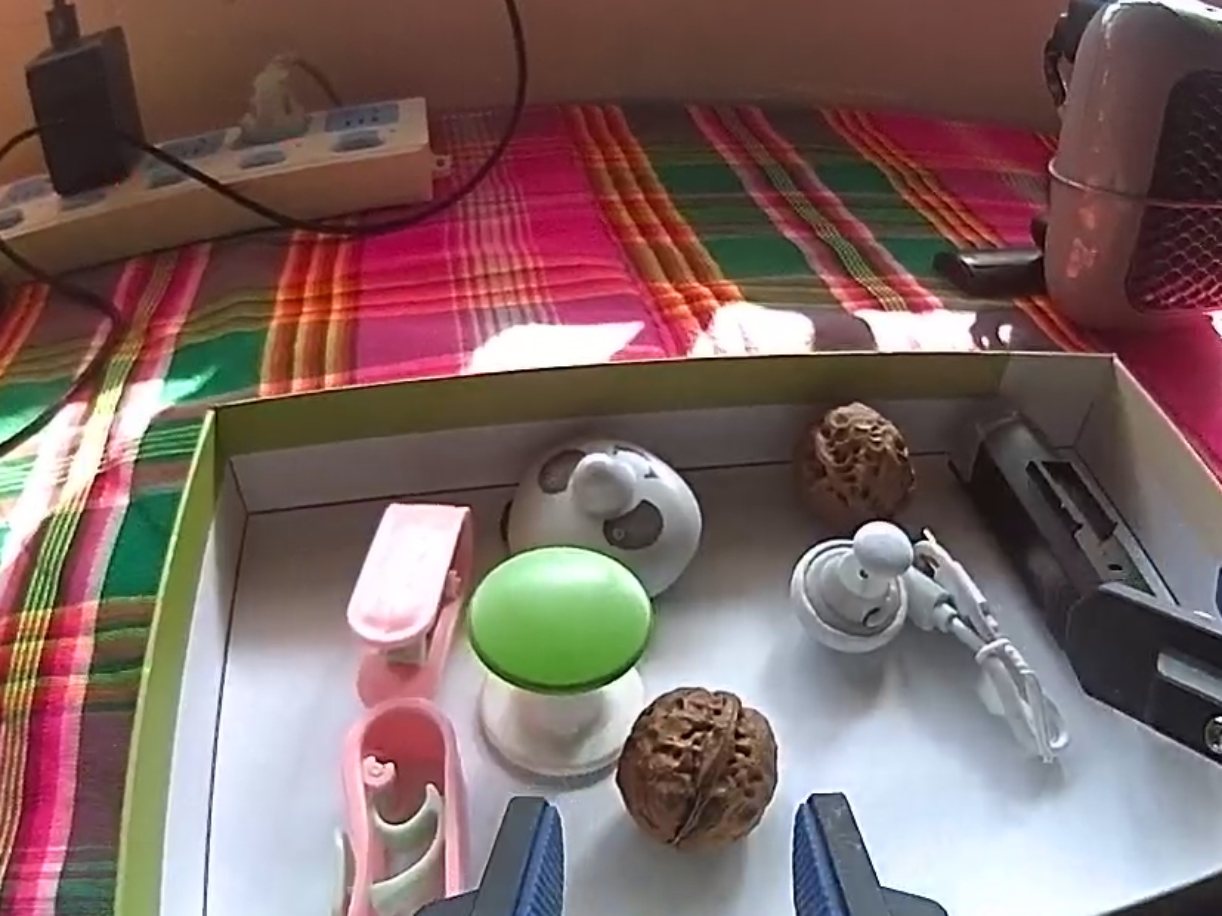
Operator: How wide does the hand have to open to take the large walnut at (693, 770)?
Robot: Roughly 1.1 in.
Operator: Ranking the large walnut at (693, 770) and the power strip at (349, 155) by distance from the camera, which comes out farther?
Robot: The power strip.
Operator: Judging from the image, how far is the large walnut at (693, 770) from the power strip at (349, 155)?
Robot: Roughly 11.7 in.
